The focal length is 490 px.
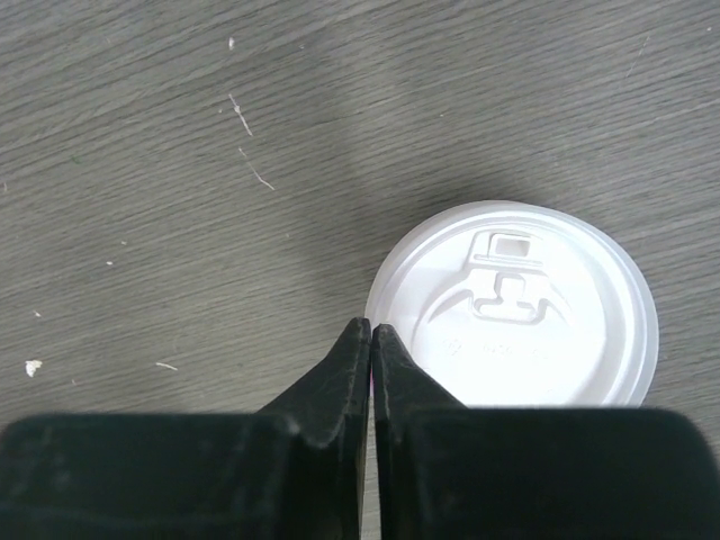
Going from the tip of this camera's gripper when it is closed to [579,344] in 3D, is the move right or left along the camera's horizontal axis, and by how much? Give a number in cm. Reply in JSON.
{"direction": "right", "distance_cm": 6.8}

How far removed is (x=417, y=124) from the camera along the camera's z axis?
17.9 centimetres

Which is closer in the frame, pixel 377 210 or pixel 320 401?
pixel 320 401

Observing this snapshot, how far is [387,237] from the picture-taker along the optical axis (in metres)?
0.191

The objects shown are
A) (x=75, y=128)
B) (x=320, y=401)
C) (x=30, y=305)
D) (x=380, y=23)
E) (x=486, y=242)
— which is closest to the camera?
(x=320, y=401)

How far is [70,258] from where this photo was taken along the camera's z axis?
0.211 m

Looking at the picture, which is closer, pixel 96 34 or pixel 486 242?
pixel 486 242

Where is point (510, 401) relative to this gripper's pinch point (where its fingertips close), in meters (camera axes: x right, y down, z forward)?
(0.047, 0.024, 0.012)

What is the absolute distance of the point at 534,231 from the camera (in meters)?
0.147

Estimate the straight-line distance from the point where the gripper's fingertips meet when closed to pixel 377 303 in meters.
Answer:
0.013

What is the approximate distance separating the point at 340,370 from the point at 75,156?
0.160 m

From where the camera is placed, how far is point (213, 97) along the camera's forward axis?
7.31 inches

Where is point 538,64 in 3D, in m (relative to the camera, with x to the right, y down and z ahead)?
(0.063, -0.072, 0.168)

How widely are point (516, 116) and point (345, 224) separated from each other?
0.075 meters

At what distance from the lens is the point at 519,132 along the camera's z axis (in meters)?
0.175

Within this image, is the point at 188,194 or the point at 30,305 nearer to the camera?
the point at 188,194

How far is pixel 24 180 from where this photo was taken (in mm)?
204

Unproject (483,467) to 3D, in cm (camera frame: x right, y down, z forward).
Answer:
(0.8, 1.3, 3.2)

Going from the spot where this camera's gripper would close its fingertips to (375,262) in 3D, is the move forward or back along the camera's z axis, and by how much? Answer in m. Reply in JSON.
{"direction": "forward", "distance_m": 0.045}

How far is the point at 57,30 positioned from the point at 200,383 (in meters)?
0.150

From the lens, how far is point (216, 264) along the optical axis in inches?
8.00

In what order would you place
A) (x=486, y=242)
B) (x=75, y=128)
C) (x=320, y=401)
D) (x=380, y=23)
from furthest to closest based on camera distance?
(x=75, y=128)
(x=380, y=23)
(x=486, y=242)
(x=320, y=401)

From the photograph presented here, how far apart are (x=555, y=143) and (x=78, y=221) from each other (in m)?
0.192

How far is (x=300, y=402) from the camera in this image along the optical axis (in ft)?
0.282

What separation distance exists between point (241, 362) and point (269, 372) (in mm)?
13

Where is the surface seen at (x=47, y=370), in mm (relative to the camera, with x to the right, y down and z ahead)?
(-143, 46, 227)

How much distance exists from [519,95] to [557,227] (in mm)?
56
